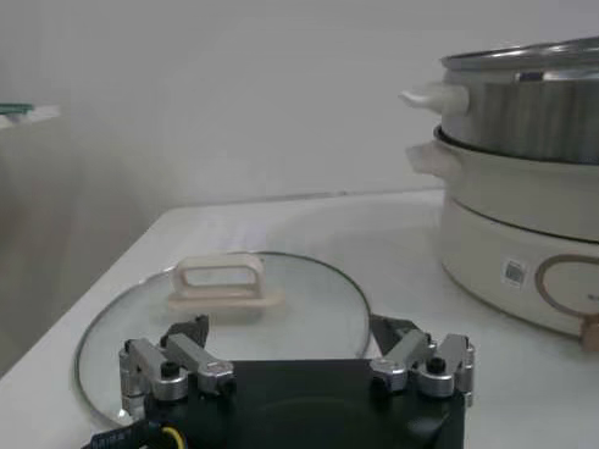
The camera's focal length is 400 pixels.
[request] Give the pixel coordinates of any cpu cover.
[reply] not in this picture
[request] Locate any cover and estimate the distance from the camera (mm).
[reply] 223,314, 410 mm
